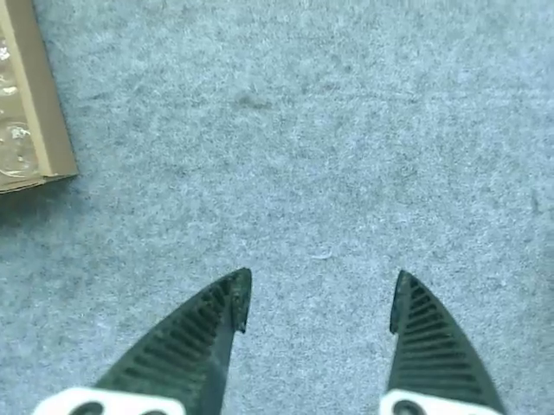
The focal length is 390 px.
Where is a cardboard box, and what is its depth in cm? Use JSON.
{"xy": [35, 146], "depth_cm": 20.3}
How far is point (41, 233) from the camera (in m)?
0.247
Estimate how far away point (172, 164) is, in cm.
25.0
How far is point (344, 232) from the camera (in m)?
0.269
